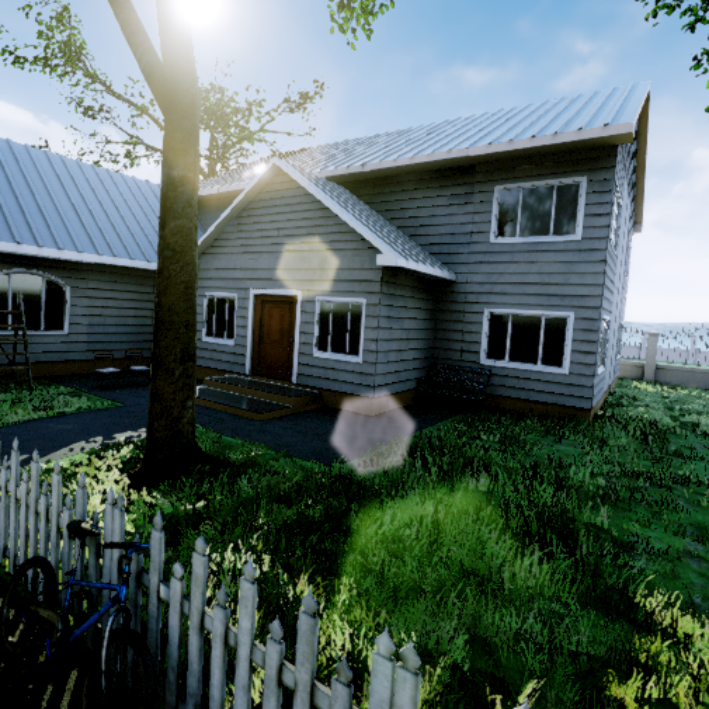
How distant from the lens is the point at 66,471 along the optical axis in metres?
5.58

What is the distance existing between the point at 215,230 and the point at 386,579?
10408mm

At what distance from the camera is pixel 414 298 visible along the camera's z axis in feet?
35.8

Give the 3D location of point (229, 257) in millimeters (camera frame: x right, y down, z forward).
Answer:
(-3401, -2637, 11936)

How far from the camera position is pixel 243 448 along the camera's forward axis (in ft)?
22.5

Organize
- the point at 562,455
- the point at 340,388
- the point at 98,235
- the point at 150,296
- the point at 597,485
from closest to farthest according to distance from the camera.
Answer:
the point at 597,485
the point at 562,455
the point at 340,388
the point at 98,235
the point at 150,296

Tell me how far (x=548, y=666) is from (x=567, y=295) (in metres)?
8.74

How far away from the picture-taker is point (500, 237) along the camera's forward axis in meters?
11.1

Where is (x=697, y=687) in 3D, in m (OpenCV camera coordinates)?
(2.20, 2.14, 3.08)

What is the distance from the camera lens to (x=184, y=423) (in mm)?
5673

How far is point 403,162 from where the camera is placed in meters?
11.7

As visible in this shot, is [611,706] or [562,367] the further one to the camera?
[562,367]

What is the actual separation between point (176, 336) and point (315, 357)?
5123 millimetres

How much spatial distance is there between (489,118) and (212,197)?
390 inches

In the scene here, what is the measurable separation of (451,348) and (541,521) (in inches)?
276

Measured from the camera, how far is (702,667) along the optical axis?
3.26m

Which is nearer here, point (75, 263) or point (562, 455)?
point (562, 455)

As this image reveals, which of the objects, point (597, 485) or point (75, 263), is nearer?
point (597, 485)

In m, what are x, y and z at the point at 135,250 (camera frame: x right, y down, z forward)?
(-6.56, -3.12, 13.05)

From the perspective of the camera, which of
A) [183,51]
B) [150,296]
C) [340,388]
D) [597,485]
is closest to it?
[183,51]

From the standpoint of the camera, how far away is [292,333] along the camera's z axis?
35.7 ft

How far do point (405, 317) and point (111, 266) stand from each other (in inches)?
341

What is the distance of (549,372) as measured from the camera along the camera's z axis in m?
10.6
